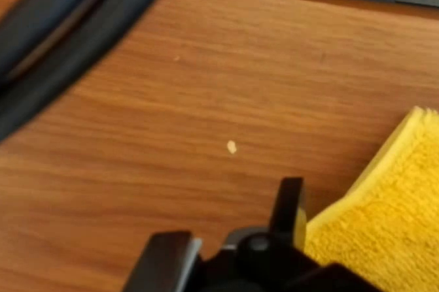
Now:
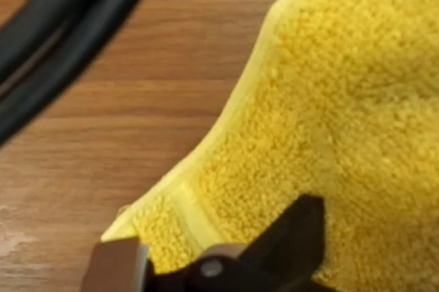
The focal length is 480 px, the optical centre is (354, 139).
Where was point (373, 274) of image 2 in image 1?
out of view
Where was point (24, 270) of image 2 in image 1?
out of view
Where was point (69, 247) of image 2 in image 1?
out of view
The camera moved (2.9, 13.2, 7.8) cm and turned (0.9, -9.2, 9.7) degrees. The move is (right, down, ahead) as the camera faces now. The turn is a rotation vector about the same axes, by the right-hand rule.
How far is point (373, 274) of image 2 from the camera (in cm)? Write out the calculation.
Match in image 1: out of view, so can't triangulate
Depth by eye ≈ 14.5 cm
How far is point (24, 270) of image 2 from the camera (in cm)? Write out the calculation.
Match in image 1: out of view, so can't triangulate
Depth by eye ≈ 18.2 cm
